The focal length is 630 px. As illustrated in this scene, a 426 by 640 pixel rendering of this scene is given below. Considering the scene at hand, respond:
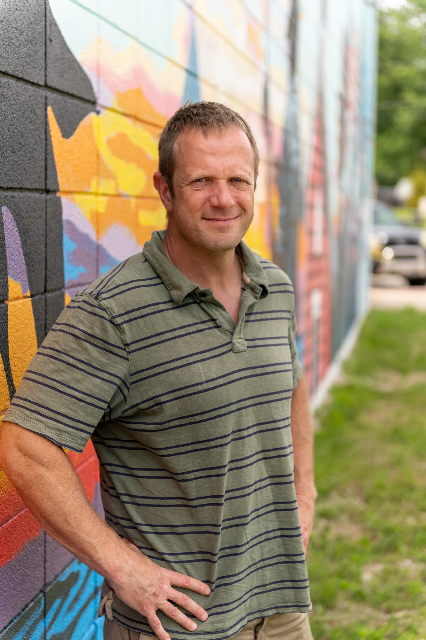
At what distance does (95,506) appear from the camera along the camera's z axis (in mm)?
2270

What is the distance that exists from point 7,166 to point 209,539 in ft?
3.57

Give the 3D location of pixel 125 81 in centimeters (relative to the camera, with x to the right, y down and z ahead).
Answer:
(-32, -87, 229)

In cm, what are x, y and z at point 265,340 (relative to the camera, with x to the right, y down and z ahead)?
(14, 6, 173)

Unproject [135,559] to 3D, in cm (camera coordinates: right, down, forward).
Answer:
(-18, 57, 149)

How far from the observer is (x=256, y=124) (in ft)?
13.5

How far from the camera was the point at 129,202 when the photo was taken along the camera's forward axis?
7.86 ft

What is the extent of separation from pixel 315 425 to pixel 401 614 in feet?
9.36

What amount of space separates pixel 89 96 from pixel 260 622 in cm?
168

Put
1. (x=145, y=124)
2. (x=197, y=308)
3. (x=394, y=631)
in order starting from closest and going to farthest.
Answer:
(x=197, y=308) → (x=145, y=124) → (x=394, y=631)

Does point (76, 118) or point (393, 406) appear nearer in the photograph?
point (76, 118)

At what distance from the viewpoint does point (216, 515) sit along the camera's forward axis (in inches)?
62.4

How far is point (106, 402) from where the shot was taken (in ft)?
4.67

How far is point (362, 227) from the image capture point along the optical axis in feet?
38.7

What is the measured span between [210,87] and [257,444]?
7.11ft

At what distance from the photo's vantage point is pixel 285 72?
4863 mm

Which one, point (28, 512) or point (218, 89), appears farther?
point (218, 89)

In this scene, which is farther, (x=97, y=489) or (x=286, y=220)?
(x=286, y=220)

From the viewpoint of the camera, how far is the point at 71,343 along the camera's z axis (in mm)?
1399

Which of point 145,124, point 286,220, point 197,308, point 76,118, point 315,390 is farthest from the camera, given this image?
point 315,390

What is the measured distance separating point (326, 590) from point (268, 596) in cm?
187

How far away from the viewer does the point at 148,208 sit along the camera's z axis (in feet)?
8.42

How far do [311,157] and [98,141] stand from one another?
436cm
